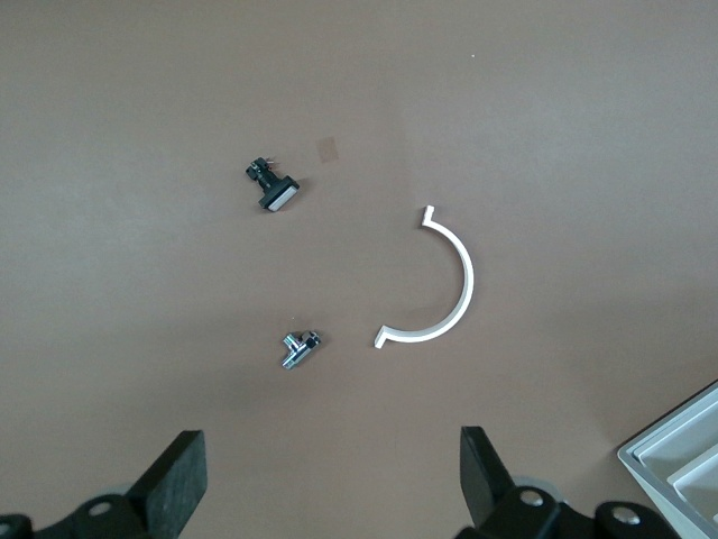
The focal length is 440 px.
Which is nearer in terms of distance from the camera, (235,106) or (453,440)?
(235,106)

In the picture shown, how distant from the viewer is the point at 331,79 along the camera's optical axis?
545mm

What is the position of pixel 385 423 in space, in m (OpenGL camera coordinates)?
(0.031, -0.205, -0.597)

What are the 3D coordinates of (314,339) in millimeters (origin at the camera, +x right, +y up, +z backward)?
(-63, -86, -572)

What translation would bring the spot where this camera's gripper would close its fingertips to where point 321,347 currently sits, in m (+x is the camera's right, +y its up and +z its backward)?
(-0.045, -0.036, -0.422)

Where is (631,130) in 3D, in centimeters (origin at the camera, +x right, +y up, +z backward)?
(33.7, 18.0, -54.2)

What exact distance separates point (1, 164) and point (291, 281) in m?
0.411

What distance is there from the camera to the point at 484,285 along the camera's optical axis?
0.570 m

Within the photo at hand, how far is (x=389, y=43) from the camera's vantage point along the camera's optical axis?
53.8 centimetres

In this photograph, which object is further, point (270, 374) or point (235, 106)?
point (270, 374)

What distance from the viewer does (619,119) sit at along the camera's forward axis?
541mm

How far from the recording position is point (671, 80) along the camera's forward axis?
533mm

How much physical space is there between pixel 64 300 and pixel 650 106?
0.806 meters

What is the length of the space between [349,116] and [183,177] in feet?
0.754

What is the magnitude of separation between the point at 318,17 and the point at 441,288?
0.375 meters

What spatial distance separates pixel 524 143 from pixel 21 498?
2.796 feet

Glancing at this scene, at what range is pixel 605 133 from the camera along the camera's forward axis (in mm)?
543

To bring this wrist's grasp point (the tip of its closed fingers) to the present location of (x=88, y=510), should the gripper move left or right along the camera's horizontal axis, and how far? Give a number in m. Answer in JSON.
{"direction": "left", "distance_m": 0.055}

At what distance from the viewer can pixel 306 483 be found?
61.0 cm

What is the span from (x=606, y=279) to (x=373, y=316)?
1.014ft

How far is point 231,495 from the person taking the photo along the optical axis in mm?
616

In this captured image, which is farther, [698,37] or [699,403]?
[699,403]

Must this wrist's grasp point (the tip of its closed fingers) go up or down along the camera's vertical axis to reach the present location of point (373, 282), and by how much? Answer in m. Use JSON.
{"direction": "up", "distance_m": 0.052}

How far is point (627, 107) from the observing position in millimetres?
538

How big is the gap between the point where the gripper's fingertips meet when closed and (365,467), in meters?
0.487
